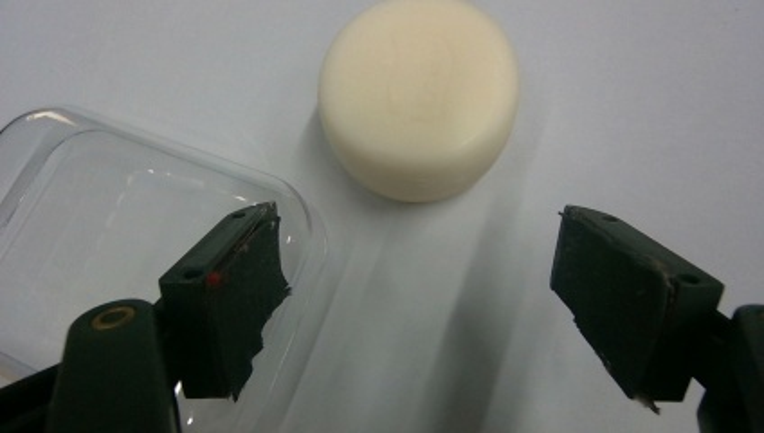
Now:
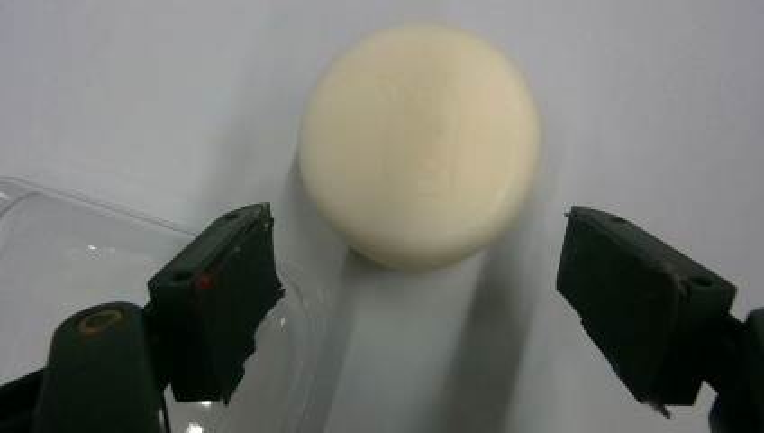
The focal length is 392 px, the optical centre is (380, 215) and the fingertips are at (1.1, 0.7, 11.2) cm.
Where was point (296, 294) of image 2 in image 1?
[306, 220]
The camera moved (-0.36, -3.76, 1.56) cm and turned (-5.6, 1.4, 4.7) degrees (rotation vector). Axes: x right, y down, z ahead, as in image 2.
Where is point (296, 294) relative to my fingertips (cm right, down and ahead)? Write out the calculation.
In image 1: (306, 220)
Lens distortion: small
Corrected for the turn = (306, 220) rotated by (5.6, -1.4, -4.7) degrees = (295, 188)
Disparity in y = 188 - 294 = -106 px
Pixels from centre = 188 - 215 = -27 px
Depth = (focal length * move down - pixels from centre * move ahead) / disparity = (392 * (-3.76) - (-27) * 1.56) / (-106) = (-1473.92 - (-42.12)) / (-106) = -1431.8 / (-106) = 13.5 cm
Right of the camera = (x - centre x) * depth / focal length = (296 - 380) * 13.5 / 392 = -2.9 cm
Down from the camera = (y - centre y) * depth / focal length = (294 - 215) * 13.5 / 392 = 2.7 cm
Offset = (right, down, depth) - fingertips = (-2.9, 2.7, 13.5) - (1.1, 0.7, 11.2) = (-4.0, 2.0, 2.3) cm
Would the fingertips close on that exact spot? no
